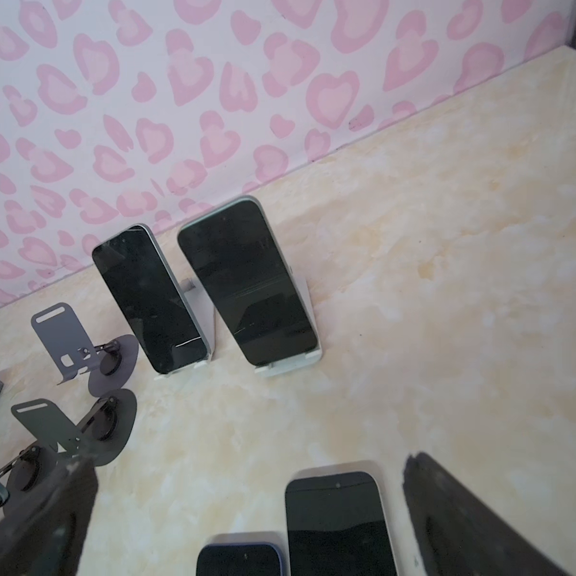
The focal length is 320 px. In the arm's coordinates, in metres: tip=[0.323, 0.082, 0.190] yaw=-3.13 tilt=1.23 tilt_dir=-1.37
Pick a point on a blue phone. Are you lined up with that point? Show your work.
Blue phone: at (254, 558)
Going straight down, the gripper lands at: (368, 539)
Offset right in the picture ≈ -0.083 m
Offset up in the picture ≈ -0.007 m
Picture right, in the arm's axes = (cos(yaw), sin(yaw)) = (cos(-3.13), sin(-3.13)) = (-1.000, -0.012)
Picture up, in the arm's axes = (-sin(yaw), cos(yaw)) = (0.012, -1.000)
Move = offset right × picture right + offset up × picture up = -0.083 × (-1.000, -0.012) + (-0.007) × (0.012, -1.000) = (0.083, 0.008) m
Target = tip + move = (0.323, 0.082) + (0.083, 0.008) = (0.406, 0.090) m
Length of the move = √(0.083² + 0.008²) = 0.083 m
Lined up (within 0.02 m)? 0.083 ≥ 0.02, so no
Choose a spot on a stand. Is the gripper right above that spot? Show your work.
Stand: at (280, 366)
Going straight down, the gripper lands at: (368, 539)
Offset right in the picture ≈ -0.053 m
Offset up in the picture ≈ 0.128 m
Picture right, in the arm's axes = (cos(yaw), sin(yaw)) = (cos(-3.13), sin(-3.13)) = (-1.000, -0.012)
Picture up, in the arm's axes = (-sin(yaw), cos(yaw)) = (0.012, -1.000)
Move = offset right × picture right + offset up × picture up = -0.053 × (-1.000, -0.012) + 0.128 × (0.012, -1.000) = (0.055, -0.127) m
Target = tip + move = (0.323, 0.082) + (0.055, -0.127) = (0.378, -0.045) m
Length of the move = √(0.055² + (-0.127)²) = 0.138 m
Lined up (within 0.02 m)? 0.138 ≥ 0.02, so no
